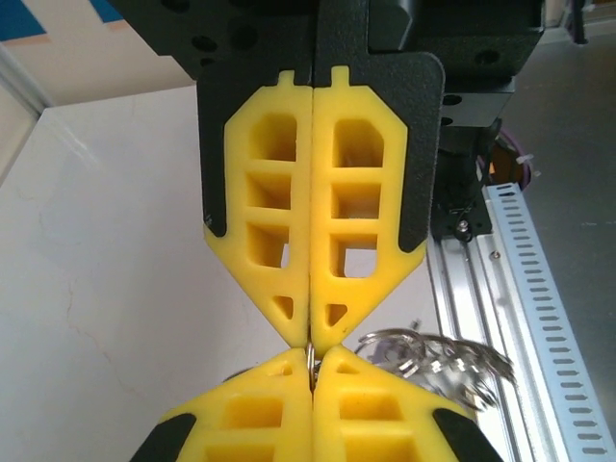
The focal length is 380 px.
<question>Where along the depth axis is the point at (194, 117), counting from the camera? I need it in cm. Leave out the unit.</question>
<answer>67.4</answer>
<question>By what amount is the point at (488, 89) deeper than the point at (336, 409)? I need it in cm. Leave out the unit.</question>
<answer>4.4</answer>
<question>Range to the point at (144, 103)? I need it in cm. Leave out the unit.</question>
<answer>72.4</answer>
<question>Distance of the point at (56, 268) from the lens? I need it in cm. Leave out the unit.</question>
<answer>54.6</answer>
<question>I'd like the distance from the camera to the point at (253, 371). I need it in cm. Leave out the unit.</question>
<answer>8.0</answer>
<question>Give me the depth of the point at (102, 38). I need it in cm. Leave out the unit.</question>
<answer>68.4</answer>
